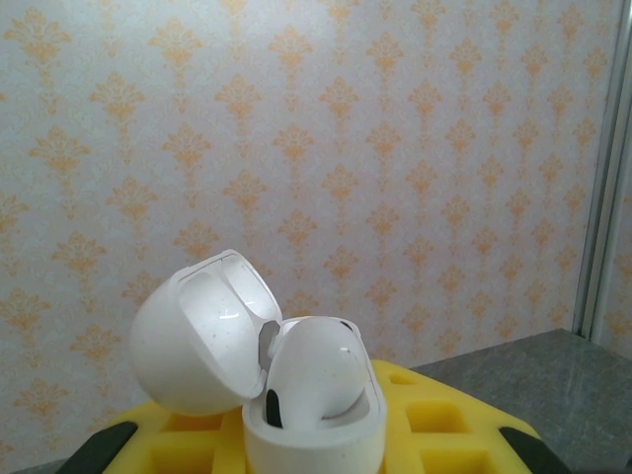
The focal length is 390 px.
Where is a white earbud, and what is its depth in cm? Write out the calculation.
Position in the image: (319, 367)
Opposite edges: (269, 373), (368, 373)
Apparent span = 368 − 269 = 99 px
Actual span ≈ 1.5 cm
Distance = focal length × actual span / apparent span = 390 × 1.5 / 99 = 5.9 cm
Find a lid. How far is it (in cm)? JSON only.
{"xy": [229, 301], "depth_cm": 6.5}
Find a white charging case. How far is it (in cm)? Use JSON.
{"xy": [198, 357], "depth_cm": 4.7}
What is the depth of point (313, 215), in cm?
57.7
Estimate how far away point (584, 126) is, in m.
0.722
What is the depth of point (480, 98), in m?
0.630
